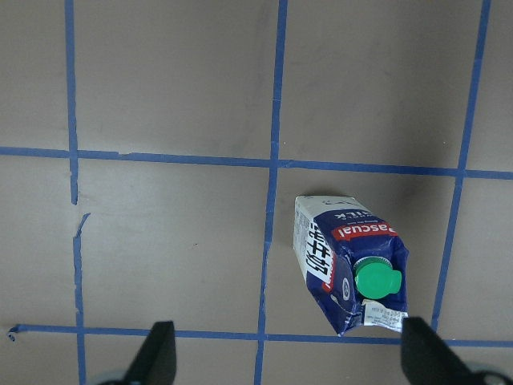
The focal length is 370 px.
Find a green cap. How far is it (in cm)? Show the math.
Pixel: (378, 281)
Edges: (355, 278), (401, 278)
Apparent span = 401 - 355 = 46 px
Real span ≈ 3.6 cm
Depth = focal length × real span / apparent span = 370 × 3.6 / 46 = 29.0 cm
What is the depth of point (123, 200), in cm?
46.9
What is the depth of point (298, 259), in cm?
44.5
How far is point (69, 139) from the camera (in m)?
0.452
